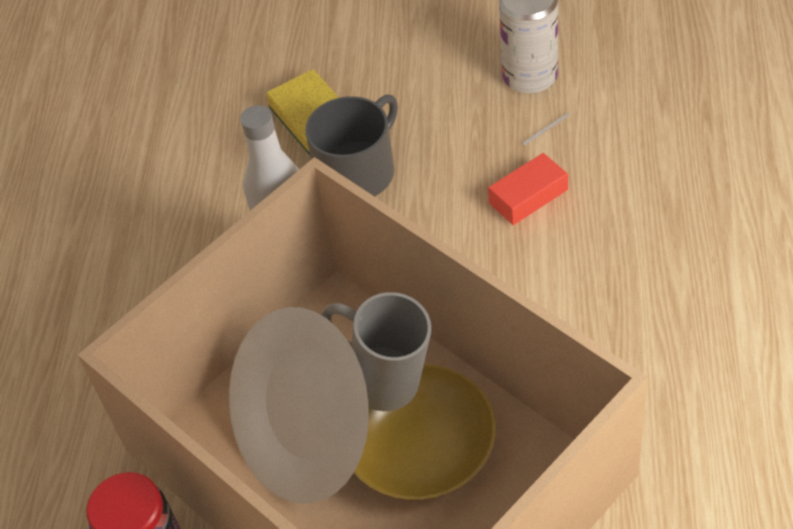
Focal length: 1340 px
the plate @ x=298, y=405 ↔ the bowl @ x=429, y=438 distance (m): 0.13
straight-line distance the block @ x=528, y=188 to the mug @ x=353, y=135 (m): 0.22
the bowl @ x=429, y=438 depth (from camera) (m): 1.29
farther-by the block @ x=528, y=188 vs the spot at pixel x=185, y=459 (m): 0.29
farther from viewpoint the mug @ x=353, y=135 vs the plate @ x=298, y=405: mug
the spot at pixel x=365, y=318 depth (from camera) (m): 1.23
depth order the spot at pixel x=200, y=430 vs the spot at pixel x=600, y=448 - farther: spot at pixel x=200, y=430
